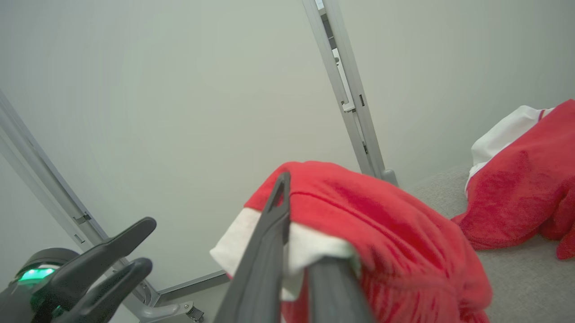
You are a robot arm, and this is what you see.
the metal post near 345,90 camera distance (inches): 26
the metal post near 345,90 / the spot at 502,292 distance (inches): 22
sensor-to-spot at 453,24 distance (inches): 23
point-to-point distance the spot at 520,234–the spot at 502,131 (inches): 6
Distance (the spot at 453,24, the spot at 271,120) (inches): 22
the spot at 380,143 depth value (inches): 27
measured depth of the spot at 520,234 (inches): 8
